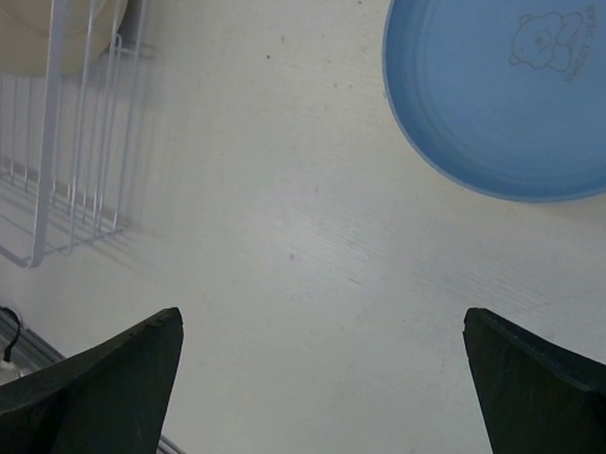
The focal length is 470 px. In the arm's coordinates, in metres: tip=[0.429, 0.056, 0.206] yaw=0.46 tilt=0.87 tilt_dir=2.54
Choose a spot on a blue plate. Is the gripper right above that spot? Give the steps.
Blue plate: pixel (546, 73)
Where the gripper would land: (475, 247)
Gap right in the image ≈ 0.045 m
Gap up in the image ≈ 0.111 m
Image right, in the arm's axes = (cos(yaw), sin(yaw)) = (cos(0.46), sin(0.46)) = (0.896, 0.444)
Image up, in the arm's axes = (-sin(yaw), cos(yaw)) = (-0.444, 0.896)
Move = gap right · image right + gap up · image up = 0.045 · (0.896, 0.444) + 0.111 · (-0.444, 0.896) = (-0.009, 0.119) m
Target = tip + move = (0.429, 0.056) + (-0.009, 0.119) = (0.420, 0.175) m
Distance to move = √((-0.009)² + 0.119²) = 0.119 m
Lined up (within 0.02 m)? 0.119 ≥ 0.02, so no
